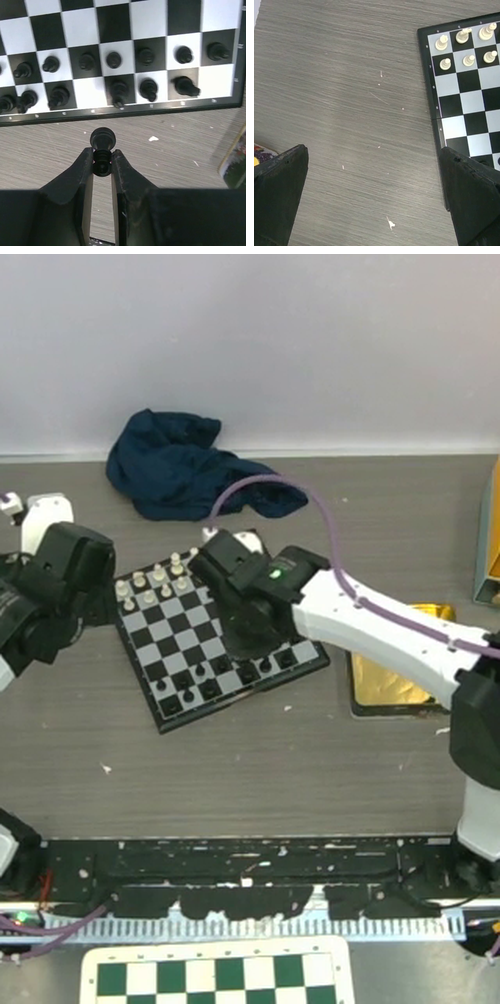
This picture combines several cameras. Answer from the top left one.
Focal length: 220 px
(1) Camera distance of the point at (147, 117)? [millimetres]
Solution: About 260 millimetres from the camera.
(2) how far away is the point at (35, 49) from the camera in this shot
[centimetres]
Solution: The camera is 21 centimetres from the point at (35, 49).
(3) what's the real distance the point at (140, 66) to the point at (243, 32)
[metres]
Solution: Looks like 0.10 metres.
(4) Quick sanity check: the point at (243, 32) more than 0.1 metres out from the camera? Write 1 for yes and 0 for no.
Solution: 1
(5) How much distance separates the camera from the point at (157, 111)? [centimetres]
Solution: Around 24 centimetres.
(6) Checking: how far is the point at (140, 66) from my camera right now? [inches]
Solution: Maybe 9 inches.
